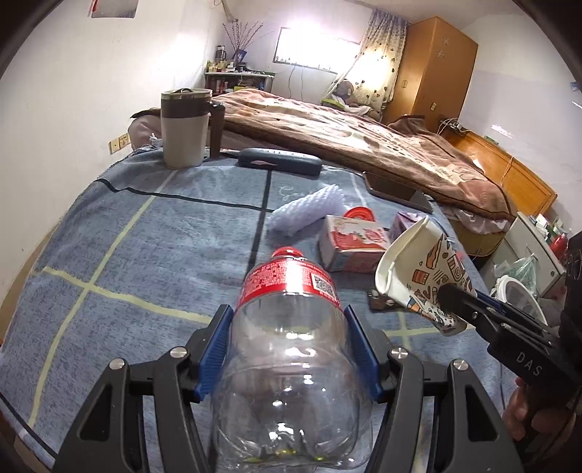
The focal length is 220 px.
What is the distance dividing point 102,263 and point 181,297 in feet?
0.332

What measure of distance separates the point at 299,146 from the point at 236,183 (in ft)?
1.365

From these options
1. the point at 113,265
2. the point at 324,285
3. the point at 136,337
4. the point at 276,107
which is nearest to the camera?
the point at 324,285

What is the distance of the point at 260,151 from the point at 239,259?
0.762ft

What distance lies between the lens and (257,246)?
23.2cm

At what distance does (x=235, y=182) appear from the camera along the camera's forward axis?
31.7 centimetres

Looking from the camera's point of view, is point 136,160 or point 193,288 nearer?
point 193,288

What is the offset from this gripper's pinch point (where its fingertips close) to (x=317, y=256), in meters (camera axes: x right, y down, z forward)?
(0.032, -0.030, 0.108)

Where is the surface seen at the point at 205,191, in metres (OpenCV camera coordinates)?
(-0.113, -0.083, 0.287)

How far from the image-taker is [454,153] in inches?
49.34

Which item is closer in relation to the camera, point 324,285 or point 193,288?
point 324,285

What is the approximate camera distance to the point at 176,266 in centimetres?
19.2

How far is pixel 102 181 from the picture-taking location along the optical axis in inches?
9.04

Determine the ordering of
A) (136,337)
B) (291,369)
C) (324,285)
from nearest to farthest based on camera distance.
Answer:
(291,369)
(324,285)
(136,337)

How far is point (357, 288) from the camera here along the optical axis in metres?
0.216

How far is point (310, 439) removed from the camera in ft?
0.185

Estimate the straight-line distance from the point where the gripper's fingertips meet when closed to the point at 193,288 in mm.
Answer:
96

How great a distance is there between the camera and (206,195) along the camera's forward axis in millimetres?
281

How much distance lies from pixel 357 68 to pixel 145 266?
2.906 m

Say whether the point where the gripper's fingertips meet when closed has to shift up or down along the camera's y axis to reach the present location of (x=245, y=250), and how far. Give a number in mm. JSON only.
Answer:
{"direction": "up", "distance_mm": 36}

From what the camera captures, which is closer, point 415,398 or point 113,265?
point 415,398

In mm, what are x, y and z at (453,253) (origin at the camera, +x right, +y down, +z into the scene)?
(123, 2, 134)

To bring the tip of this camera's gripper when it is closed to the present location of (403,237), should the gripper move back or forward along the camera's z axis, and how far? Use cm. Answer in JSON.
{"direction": "forward", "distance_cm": 2.0}

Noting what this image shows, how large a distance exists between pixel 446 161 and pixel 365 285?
4.740 ft

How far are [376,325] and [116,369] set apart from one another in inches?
7.76

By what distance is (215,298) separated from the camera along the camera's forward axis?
180 millimetres

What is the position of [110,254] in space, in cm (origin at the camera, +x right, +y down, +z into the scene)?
(-18.6, 0.3, 18.0)
